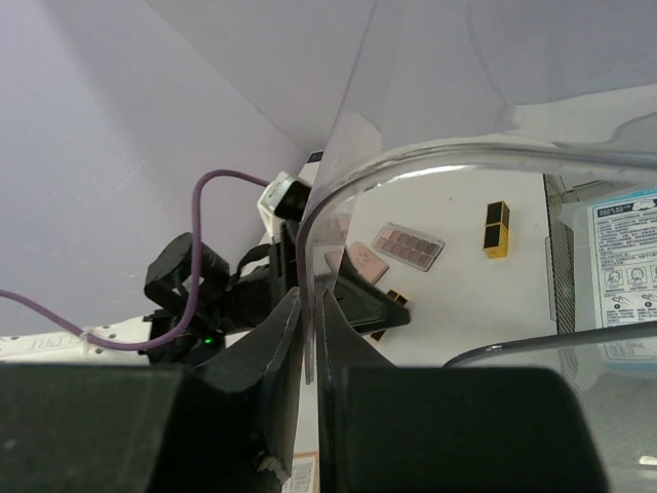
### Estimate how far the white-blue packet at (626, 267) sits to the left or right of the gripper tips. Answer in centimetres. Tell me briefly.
Looks like 19.8 centimetres right.

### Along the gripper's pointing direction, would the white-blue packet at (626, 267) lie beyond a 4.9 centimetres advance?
Yes

